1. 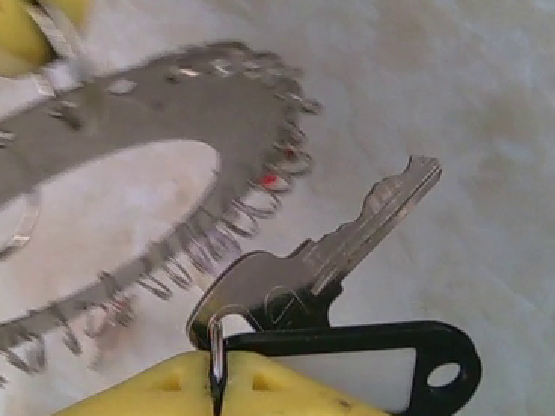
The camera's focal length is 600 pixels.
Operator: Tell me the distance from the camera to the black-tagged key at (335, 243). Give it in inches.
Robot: 4.2
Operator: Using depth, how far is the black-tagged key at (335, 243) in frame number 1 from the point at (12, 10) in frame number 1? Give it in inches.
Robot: 2.5
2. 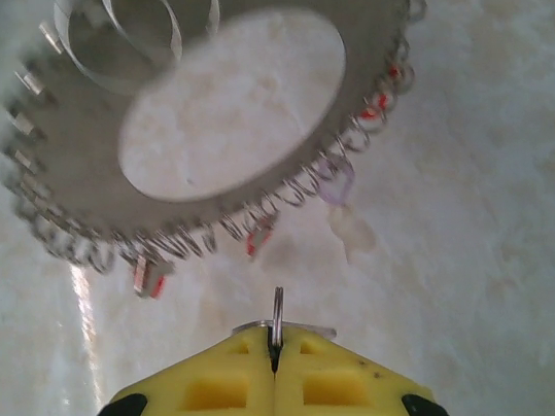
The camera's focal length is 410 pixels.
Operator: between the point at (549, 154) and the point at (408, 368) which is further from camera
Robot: point at (549, 154)
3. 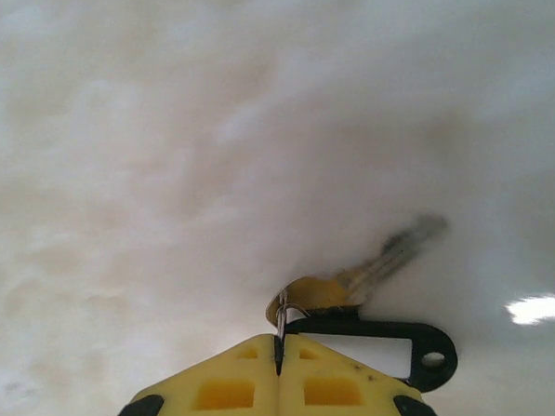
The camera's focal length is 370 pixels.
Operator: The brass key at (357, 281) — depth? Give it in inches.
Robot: 3.9
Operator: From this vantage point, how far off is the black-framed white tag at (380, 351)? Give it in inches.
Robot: 3.9
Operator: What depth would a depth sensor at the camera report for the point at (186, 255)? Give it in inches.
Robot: 4.5
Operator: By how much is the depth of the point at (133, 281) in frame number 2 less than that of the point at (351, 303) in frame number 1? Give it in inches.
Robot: 1.7
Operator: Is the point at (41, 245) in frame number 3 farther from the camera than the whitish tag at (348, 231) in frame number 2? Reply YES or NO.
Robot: NO
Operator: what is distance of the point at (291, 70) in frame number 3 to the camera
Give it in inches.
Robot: 3.8
